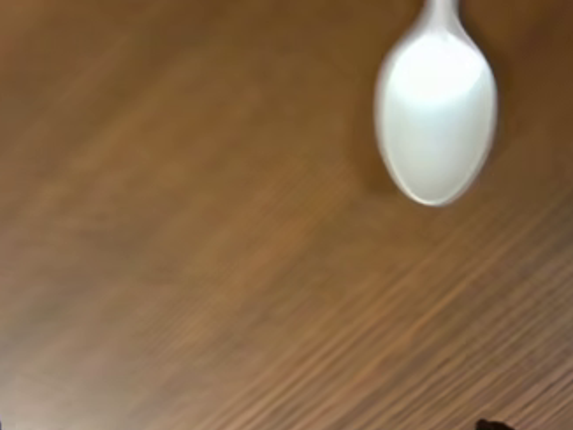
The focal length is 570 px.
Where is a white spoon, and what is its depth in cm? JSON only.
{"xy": [438, 97], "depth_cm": 19.1}
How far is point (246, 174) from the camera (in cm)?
21.2
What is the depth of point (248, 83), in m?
0.213
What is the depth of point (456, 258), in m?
0.195
